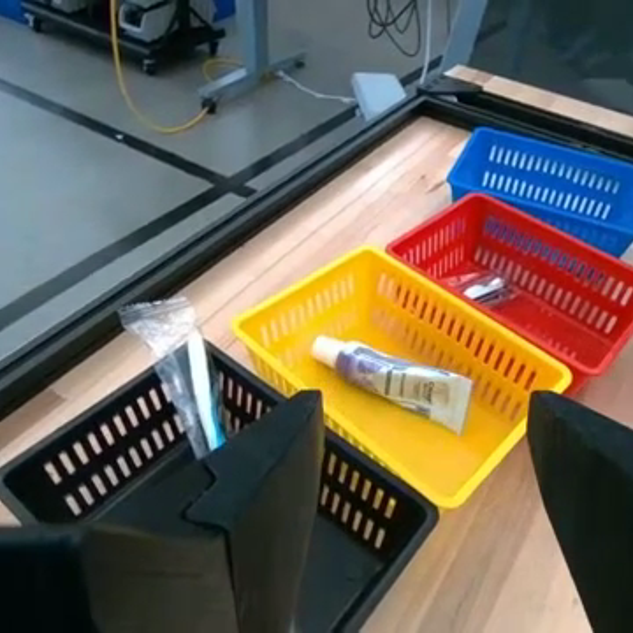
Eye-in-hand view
<question>Going 40 centimeters along the direction the fingers point: short of the baskets at pixel 417,343 still? Return JSON.</question>
<answer>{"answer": false}</answer>
